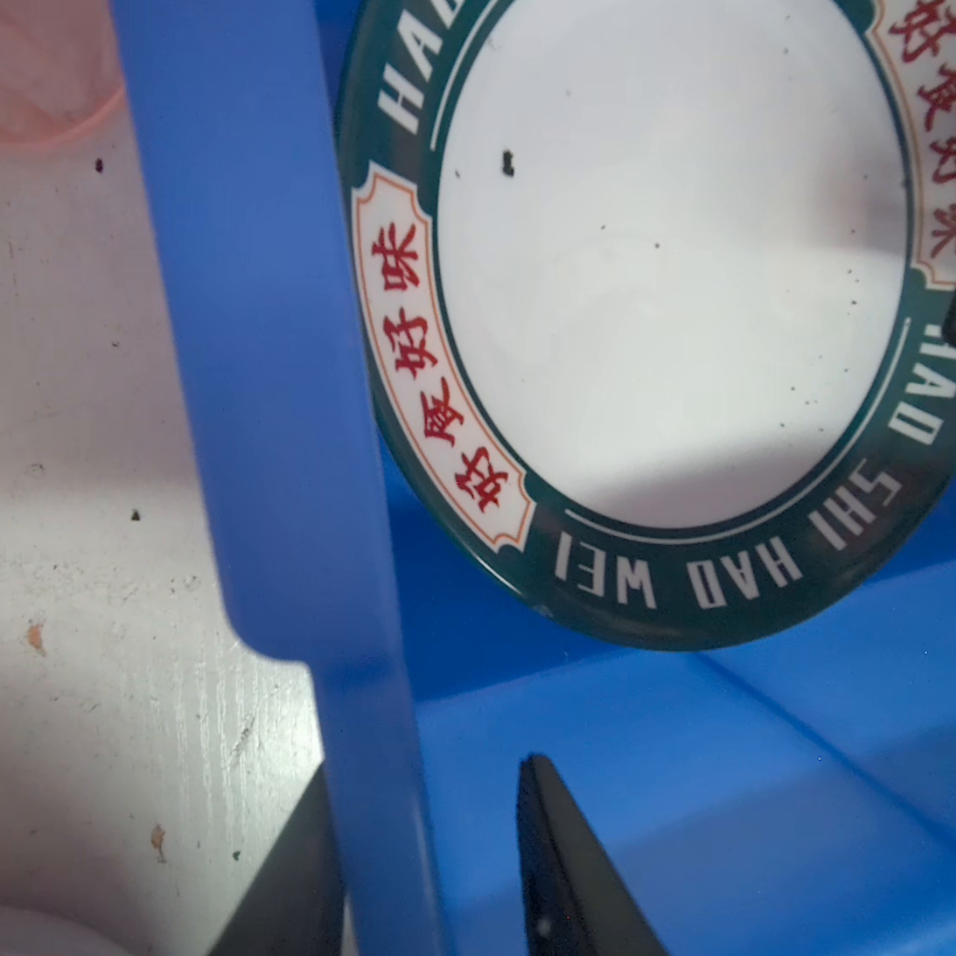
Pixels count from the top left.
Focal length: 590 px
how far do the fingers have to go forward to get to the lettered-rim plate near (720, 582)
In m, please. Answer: 0.070m.
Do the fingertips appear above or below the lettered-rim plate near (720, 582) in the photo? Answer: In the photo, the fingertips are below the lettered-rim plate near (720, 582).
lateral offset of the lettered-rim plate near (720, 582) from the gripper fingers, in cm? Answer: 8.1cm to the right, roughly.
